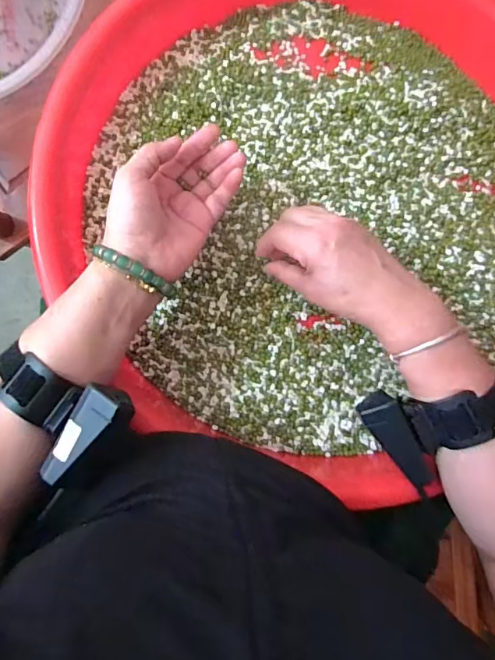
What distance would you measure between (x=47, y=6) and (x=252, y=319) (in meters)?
0.460

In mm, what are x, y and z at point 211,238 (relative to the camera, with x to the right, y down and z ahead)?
(-36, -90, 440)

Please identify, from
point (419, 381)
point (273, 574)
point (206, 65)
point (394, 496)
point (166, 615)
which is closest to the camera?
point (166, 615)

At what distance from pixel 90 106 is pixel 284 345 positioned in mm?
291

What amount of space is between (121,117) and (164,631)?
1.392ft

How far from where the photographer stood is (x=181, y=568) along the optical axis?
0.777 feet

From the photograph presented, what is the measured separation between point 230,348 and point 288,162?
192mm

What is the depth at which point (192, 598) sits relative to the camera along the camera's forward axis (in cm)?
22.3

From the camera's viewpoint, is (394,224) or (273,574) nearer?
(273,574)

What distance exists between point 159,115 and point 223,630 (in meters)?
0.418

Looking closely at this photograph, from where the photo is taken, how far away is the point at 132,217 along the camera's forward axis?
13.02 inches

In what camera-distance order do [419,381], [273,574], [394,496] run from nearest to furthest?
[273,574], [419,381], [394,496]

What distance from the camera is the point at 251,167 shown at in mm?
454

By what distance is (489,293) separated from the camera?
48.0cm

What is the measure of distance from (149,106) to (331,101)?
18.6cm

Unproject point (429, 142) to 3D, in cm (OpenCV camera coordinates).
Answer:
(18.6, -19.8, 48.7)

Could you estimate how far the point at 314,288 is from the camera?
38.3 cm

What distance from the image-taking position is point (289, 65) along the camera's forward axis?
472 millimetres

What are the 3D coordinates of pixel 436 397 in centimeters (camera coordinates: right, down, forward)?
(13.5, 4.4, 36.5)

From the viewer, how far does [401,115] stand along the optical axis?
47.7 cm

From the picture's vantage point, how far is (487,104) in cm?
51.0

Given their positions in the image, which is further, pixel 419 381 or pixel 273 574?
pixel 419 381
